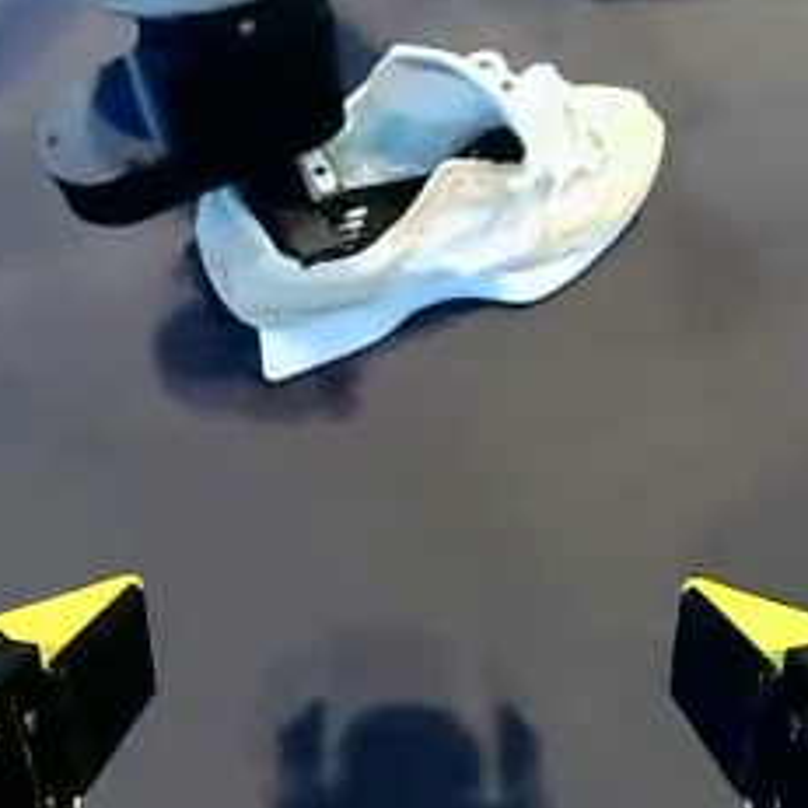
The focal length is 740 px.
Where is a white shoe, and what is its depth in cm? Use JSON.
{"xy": [473, 183], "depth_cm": 34.1}
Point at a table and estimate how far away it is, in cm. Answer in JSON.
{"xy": [718, 414], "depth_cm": 40.3}
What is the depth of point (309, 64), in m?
0.241
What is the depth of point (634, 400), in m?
0.406
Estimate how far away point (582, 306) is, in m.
0.431
